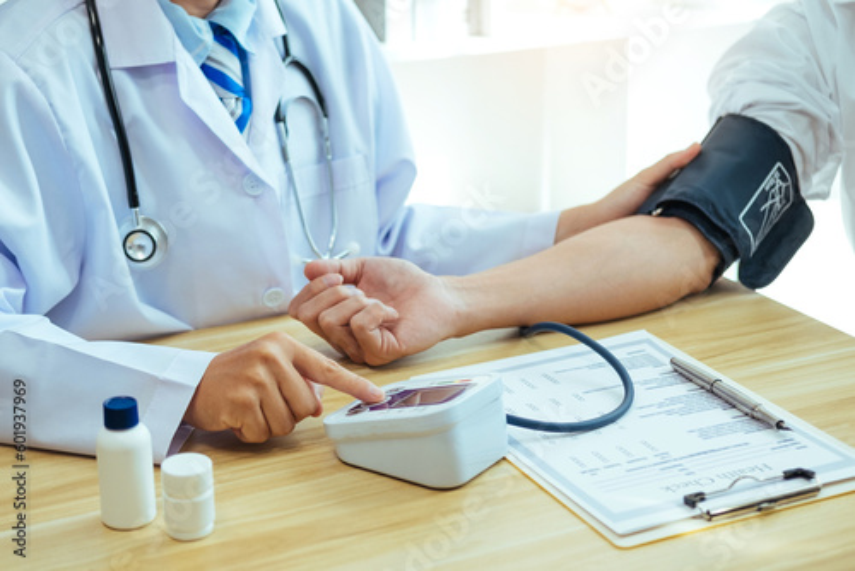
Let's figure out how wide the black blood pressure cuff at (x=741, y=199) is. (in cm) 14.5cm
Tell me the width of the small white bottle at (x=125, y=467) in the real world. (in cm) 3.7cm
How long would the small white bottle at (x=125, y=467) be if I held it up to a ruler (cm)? 8.9cm
